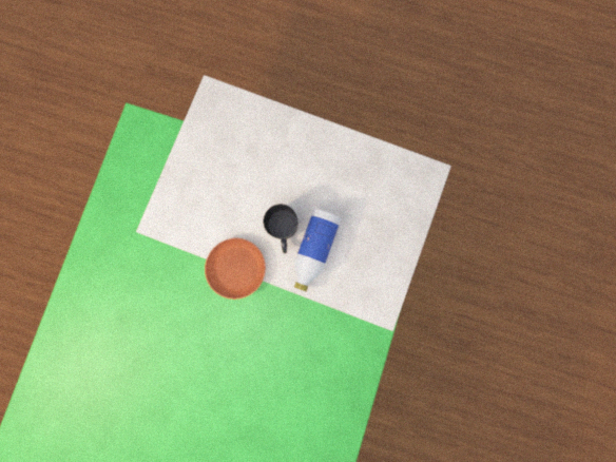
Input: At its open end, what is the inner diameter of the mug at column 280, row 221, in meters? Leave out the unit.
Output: 0.071
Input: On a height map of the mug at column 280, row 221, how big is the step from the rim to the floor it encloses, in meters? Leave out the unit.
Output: 0.073
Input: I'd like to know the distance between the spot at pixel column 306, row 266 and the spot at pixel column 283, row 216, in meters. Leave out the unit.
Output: 0.135
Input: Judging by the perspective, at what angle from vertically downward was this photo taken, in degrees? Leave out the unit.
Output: 5
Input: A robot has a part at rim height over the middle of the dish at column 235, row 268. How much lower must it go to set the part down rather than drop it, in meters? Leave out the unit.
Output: 0.020
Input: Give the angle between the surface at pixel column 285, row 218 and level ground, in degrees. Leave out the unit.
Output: 0
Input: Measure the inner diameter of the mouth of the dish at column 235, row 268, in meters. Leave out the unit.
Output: 0.125
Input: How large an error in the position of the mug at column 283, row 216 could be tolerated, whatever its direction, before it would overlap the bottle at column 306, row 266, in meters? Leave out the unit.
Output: 0.018
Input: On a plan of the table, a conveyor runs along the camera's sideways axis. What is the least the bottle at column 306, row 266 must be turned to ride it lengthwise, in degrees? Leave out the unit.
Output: 70
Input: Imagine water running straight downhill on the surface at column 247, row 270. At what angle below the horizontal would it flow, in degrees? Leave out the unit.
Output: 0
